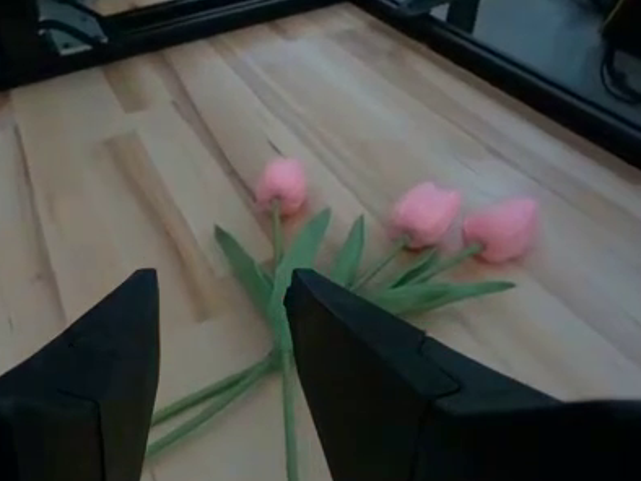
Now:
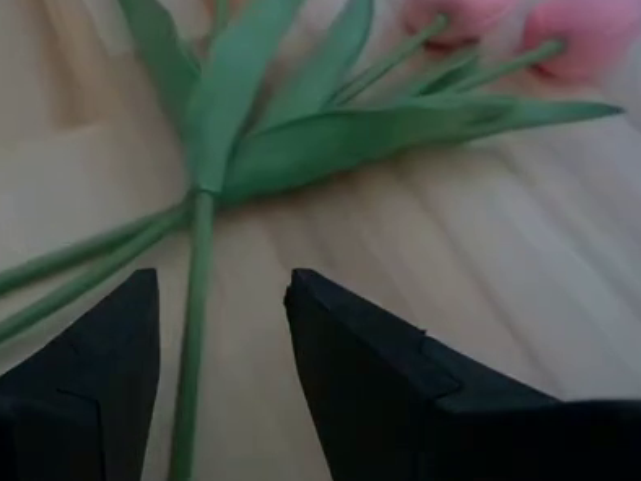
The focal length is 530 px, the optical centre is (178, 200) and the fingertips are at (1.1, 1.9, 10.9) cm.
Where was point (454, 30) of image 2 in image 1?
[416, 242]
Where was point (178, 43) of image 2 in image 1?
[256, 267]
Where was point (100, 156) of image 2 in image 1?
[218, 338]
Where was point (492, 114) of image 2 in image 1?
[436, 295]
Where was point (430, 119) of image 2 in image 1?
[395, 303]
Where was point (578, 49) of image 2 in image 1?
[494, 246]
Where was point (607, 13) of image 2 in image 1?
[505, 225]
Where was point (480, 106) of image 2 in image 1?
[425, 292]
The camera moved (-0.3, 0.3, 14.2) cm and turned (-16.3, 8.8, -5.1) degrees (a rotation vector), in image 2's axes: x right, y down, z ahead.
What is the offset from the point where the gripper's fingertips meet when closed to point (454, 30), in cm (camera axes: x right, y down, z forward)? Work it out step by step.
In image 1: (416, 242)
Lens distortion: small
With the camera's turn undone = (416, 242) rotated by (16.3, -8.8, 5.1) degrees = (328, 108)
Parallax in x = 328 - 454 = -126 px
Pixels from centre = 328 - 178 = 150 px
Depth = (focal length * move right - pixels from centre * move ahead) / parallax = (530 * (-0.3) - 150 * 14.2) / (-126) = (-159 - 2130) / (-126) = -2289 / (-126) = 18.2 cm
Right of the camera = (x - centre x) * depth / focal length = (454 - 178) * 18.2 / 530 = 9.5 cm
Down from the camera = (y - centre y) * depth / focal length = (30 - 200) * 18.2 / 530 = -5.8 cm
Offset = (right, down, depth) - fingertips = (9.5, -5.8, 18.2) - (1.1, 1.9, 10.9) = (8.4, -7.7, 7.3) cm
Would the fingertips close on that exact spot? no
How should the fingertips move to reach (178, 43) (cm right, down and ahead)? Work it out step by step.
In image 1: (256, 267)
Lens distortion: small
With the camera's turn undone = (256, 267) rotated by (16.3, -8.8, 5.1) degrees = (174, 118)
Parallax in y = 118 - 43 = 75 px
Pixels from centre = 118 - 200 = -82 px
Depth = (focal length * move down - pixels from centre * move ahead) / parallax = (530 * 0.3 - (-82) * 14.2) / 75 = (159 - (-1164.4)) / 75 = 1323.4 / 75 = 17.6 cm
Right of the camera = (x - centre x) * depth / focal length = (178 - 178) * 17.6 / 530 = 0.0 cm
Down from the camera = (y - centre y) * depth / focal length = (43 - 200) * 17.6 / 530 = -5.2 cm
Offset = (right, down, depth) - fingertips = (0.0, -5.2, 17.6) - (1.1, 1.9, 10.9) = (-1.1, -7.1, 6.7) cm
Would the fingertips close on that exact spot? no
